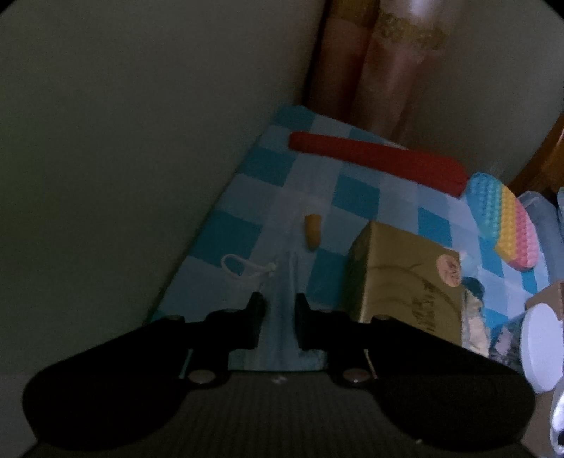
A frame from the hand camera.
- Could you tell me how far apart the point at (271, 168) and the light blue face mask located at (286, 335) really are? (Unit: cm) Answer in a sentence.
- They're about 18.3 centimetres apart.
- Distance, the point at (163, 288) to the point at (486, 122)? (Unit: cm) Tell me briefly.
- Estimated: 116.5 centimetres.
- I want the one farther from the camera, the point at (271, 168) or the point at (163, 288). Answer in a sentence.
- I think the point at (271, 168).
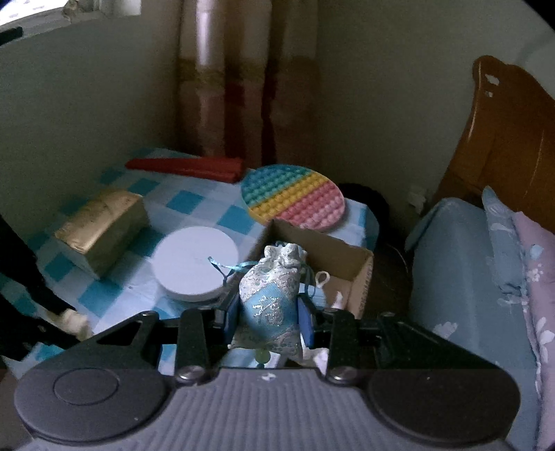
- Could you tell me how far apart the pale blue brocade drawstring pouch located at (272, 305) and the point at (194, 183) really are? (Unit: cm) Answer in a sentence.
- They're about 39.9 centimetres apart.
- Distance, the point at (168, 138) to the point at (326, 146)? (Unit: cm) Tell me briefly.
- Estimated: 69.0 centimetres.
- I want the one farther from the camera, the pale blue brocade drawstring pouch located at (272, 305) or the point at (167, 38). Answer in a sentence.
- I think the point at (167, 38).
